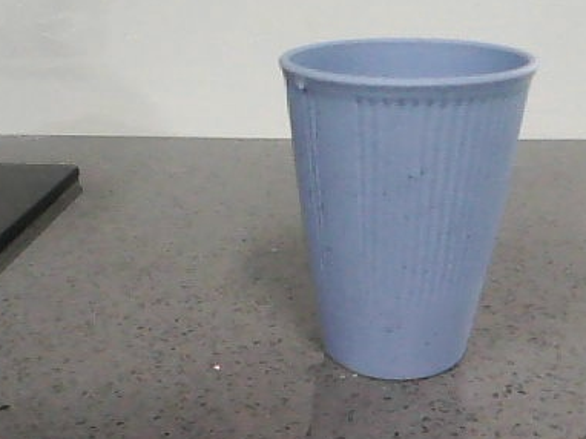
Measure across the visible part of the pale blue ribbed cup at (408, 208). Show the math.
Real size ≈ 12.4 cm
Edge pixels: (408, 39), (408, 379)
Size in pixels = 379 - 39 = 340 px
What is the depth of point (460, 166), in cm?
22.6
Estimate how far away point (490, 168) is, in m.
0.233
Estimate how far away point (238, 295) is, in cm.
33.2
